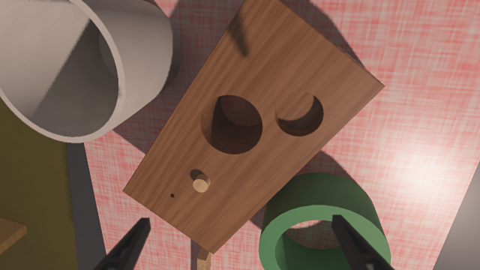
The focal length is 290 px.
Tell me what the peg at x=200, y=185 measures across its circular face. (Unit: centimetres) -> 1.1 cm
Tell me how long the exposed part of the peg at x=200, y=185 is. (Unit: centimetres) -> 0.7 cm
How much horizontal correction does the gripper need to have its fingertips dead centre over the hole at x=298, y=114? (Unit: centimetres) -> 2.7 cm
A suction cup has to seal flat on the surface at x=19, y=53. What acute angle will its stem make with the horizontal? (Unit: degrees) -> 2°
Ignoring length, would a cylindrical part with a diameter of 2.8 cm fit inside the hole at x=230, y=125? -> Yes
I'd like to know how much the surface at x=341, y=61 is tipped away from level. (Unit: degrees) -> 0°
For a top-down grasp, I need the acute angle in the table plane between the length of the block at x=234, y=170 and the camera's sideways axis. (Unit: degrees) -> 54°
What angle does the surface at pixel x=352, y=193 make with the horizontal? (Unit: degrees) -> 90°
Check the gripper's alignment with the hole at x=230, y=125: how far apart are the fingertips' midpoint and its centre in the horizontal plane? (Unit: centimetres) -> 2.4 cm
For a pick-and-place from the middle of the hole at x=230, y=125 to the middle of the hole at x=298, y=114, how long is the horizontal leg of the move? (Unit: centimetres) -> 4.6 cm
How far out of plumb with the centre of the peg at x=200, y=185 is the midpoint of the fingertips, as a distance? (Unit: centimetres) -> 6.1 cm
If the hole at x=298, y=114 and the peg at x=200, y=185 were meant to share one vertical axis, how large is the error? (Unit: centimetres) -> 8.8 cm
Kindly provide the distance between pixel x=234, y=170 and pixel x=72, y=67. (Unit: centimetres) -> 14.9 cm
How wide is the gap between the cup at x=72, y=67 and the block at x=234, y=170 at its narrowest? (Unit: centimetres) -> 1.8 cm
